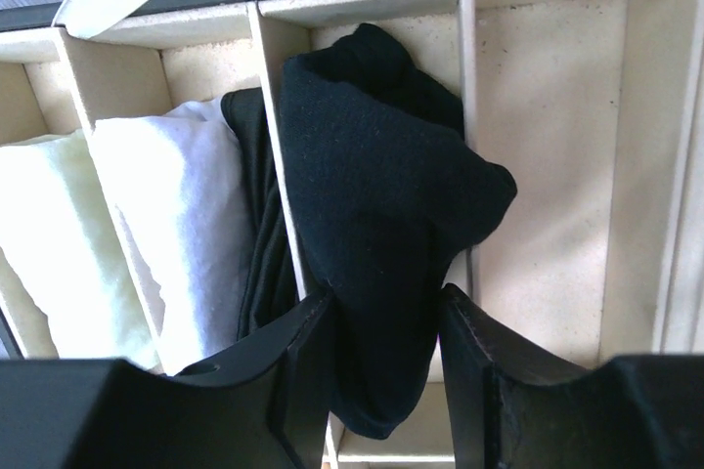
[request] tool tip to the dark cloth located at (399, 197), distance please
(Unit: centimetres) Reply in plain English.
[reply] 4.7 centimeters in a straight line.
